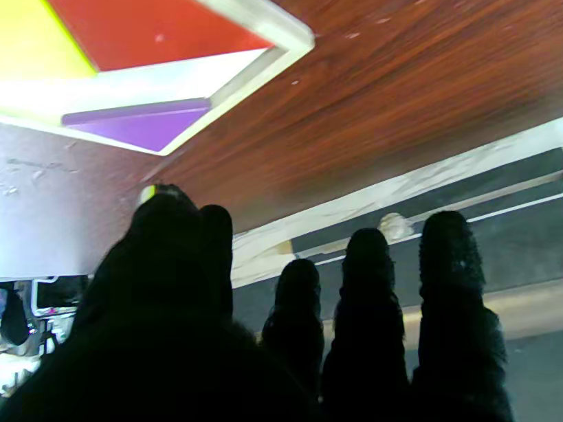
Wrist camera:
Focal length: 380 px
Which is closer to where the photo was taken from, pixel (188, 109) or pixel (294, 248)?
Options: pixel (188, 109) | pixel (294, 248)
pixel (188, 109)
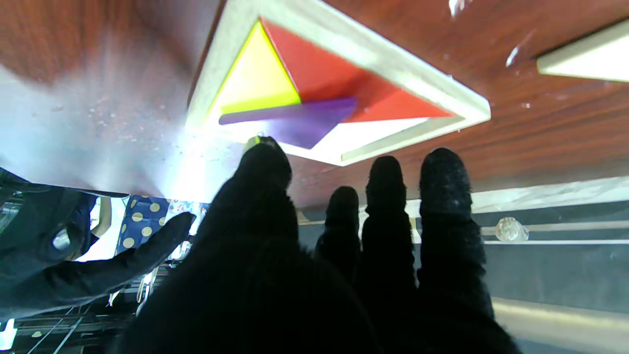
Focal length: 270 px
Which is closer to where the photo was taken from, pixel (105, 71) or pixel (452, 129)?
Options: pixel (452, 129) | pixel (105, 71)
pixel (105, 71)
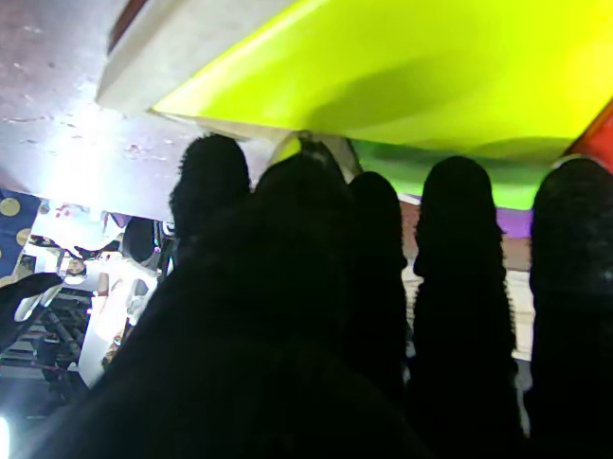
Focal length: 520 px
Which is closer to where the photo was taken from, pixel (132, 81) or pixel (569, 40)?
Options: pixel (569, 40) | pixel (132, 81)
pixel (569, 40)
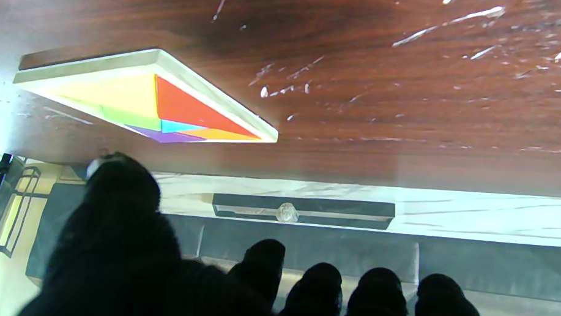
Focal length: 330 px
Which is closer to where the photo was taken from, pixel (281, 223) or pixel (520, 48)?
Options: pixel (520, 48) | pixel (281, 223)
pixel (520, 48)
